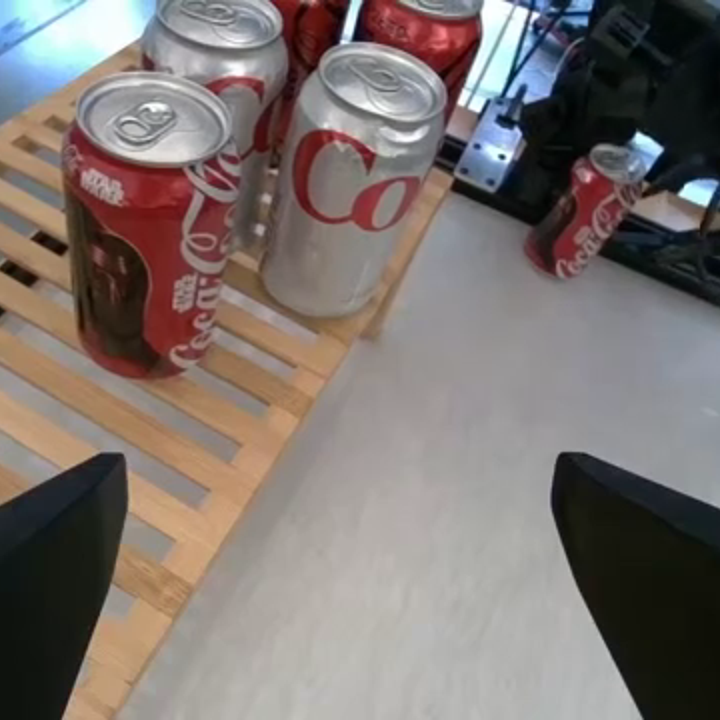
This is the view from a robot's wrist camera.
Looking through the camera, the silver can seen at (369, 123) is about 0.25 metres away.
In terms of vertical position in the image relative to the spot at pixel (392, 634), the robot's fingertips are further up.
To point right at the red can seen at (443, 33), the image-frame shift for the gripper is up.
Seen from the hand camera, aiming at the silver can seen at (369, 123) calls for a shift up.
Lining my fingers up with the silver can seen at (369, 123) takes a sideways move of 0.03 metres to the right.
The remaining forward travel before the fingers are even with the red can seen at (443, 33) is 0.25 metres.
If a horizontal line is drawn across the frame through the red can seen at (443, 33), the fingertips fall below it.
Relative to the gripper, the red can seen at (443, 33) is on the right.
